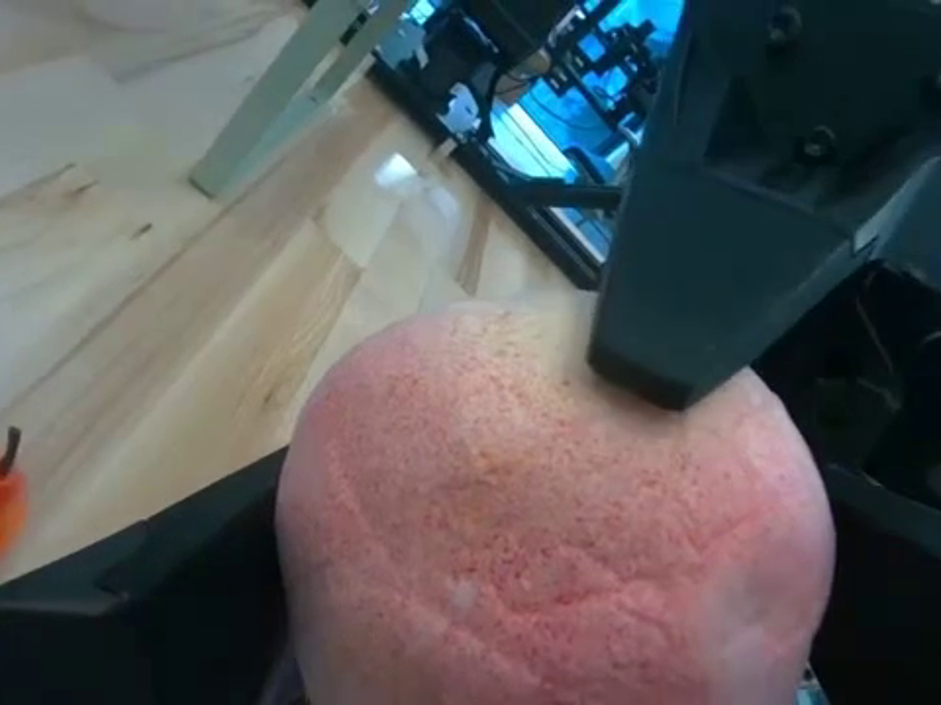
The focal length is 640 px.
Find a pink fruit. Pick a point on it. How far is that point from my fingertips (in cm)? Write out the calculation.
Where the fingertips would meet: pixel (543, 470), depth ≈ 11.0 cm
Pink fruit: pixel (555, 545), depth ≈ 6.4 cm
Ahead = object depth − fingertip depth = 6.4 − 11.0 = -4.6 cm
Right of the fingertips ≈ -0.3 cm
Down from the fingertips ≈ 0.0 cm
Distance = √(ahead² + right² + down²) = √((-4.6)² + (-0.3)² + 0.0²) = 4.6 cm
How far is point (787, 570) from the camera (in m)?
0.068
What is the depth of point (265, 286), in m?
0.312
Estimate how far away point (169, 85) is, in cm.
34.5
